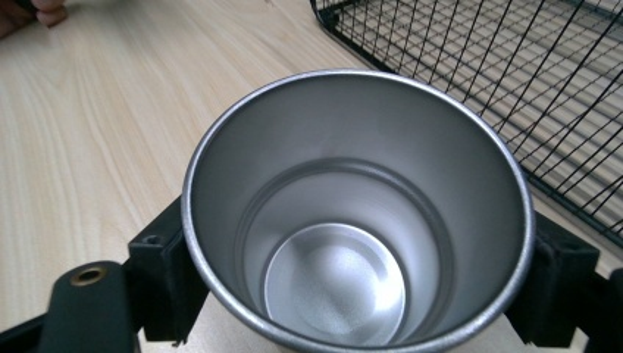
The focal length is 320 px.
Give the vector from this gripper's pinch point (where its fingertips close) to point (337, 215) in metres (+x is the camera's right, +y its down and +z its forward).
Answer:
(0.001, 0.007, 0.012)

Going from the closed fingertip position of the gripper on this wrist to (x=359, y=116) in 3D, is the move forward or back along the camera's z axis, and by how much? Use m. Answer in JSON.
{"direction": "back", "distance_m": 0.018}

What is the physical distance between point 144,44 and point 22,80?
0.094 m

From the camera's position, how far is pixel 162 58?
0.261 m

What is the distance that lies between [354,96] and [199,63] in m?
0.204

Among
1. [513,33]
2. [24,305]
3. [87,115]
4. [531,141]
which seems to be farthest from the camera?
[513,33]

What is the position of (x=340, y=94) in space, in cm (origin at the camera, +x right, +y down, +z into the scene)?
(0.8, -2.3, 9.0)

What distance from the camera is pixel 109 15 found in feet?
1.003

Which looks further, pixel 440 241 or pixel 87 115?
pixel 87 115

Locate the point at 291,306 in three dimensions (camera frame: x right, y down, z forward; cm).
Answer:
(-0.6, 4.3, 10.6)

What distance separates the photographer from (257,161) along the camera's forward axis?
9.3 cm

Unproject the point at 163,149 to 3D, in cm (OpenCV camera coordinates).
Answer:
(-9.3, -1.8, 20.1)

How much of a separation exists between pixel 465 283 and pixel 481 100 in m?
0.178

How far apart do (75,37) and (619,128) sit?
1.343ft

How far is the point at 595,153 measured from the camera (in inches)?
6.90

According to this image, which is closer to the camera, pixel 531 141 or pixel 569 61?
pixel 531 141

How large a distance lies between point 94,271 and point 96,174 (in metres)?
0.157

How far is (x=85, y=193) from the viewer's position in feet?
0.599

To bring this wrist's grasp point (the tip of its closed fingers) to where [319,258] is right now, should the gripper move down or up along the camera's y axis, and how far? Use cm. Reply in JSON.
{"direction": "down", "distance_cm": 2.2}

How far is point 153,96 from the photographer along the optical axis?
232mm

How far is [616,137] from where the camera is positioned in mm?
191

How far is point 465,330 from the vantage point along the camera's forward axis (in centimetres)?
4.7

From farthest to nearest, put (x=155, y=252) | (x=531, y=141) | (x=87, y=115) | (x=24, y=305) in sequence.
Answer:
(x=87, y=115) → (x=531, y=141) → (x=24, y=305) → (x=155, y=252)

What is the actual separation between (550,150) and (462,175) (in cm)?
15.0

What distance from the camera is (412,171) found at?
97 millimetres

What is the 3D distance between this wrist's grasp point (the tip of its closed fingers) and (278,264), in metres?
0.033

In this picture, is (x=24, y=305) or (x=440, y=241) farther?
(x=24, y=305)
